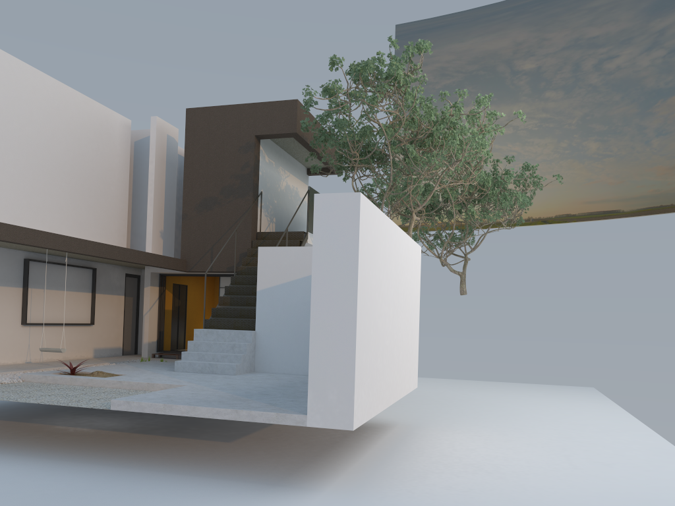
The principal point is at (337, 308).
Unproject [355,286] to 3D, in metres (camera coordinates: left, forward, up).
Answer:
(-0.18, 5.76, 0.22)

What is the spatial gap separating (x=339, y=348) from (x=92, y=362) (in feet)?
26.4

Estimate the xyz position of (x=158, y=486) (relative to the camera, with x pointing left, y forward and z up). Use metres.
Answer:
(1.79, 5.83, -1.79)

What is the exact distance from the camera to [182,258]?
43.6 feet

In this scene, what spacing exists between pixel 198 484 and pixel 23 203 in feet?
26.3

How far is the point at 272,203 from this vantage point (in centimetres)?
1394

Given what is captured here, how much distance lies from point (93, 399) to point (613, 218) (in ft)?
60.0

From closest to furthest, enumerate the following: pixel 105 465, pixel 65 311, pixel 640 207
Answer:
pixel 105 465
pixel 65 311
pixel 640 207

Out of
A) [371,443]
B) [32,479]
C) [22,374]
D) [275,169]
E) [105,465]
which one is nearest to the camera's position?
[32,479]

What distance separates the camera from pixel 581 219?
2068 centimetres

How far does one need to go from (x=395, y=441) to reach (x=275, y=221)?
742 cm

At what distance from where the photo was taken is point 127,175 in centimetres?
1426

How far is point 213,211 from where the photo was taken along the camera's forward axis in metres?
13.1

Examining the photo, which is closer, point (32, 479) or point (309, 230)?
point (32, 479)

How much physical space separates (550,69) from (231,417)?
2048 cm

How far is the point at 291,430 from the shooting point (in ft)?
29.5

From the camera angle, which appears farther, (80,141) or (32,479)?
(80,141)

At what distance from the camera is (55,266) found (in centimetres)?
1205

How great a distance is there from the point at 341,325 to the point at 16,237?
19.0 feet

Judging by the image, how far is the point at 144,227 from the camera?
14.9 metres

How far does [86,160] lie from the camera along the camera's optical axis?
1286cm

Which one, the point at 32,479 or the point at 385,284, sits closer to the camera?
the point at 32,479

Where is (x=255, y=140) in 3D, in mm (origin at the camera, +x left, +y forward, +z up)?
(1823, 12931, 3719)
